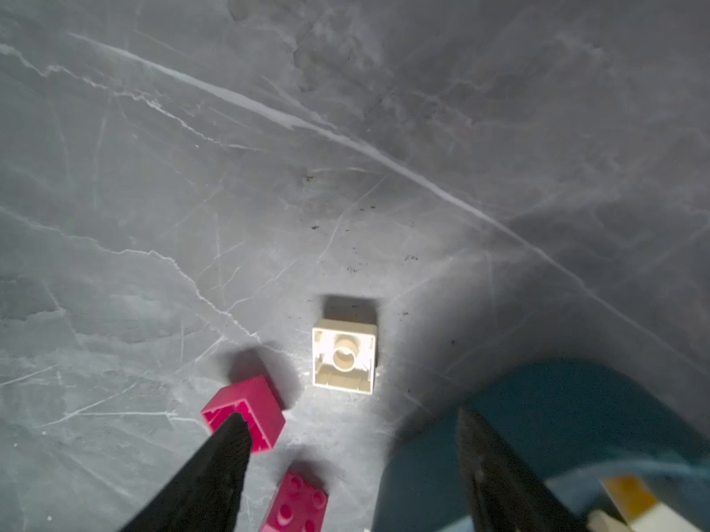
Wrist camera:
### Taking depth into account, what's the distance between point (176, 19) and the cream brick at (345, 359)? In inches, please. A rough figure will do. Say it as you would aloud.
seven inches

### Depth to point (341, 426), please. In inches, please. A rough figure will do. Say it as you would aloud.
seven inches

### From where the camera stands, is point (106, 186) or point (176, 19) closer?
point (176, 19)

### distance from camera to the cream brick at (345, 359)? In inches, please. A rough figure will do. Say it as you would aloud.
six inches

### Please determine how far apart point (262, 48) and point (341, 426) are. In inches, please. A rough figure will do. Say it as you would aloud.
seven inches

